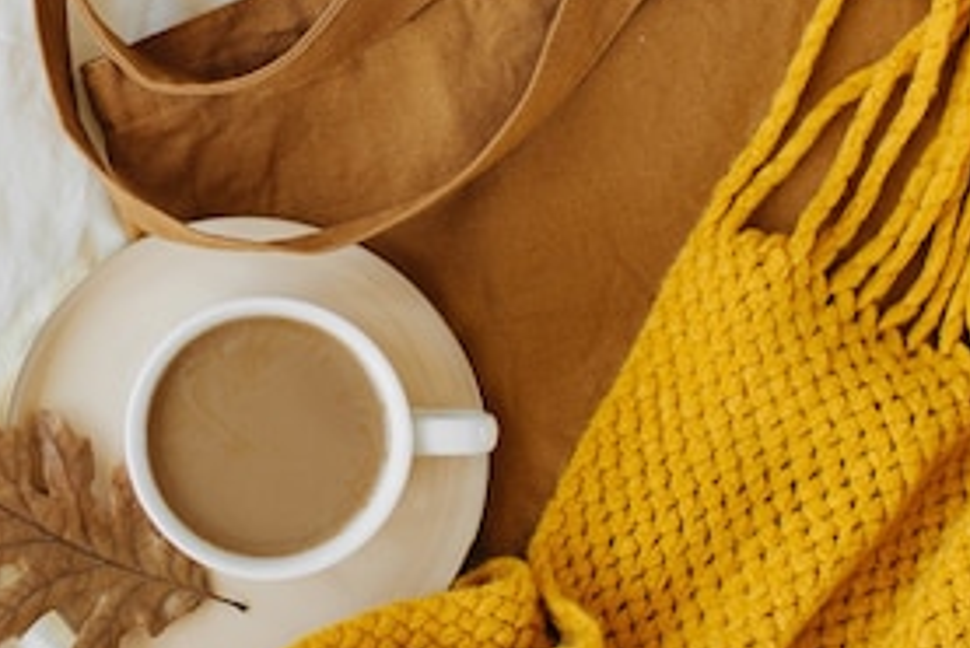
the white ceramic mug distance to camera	95.5 centimeters
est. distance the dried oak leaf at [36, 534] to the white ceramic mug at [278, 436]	8.2 centimeters
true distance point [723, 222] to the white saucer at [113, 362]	20.2 centimeters
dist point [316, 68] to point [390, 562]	16.2 centimeters
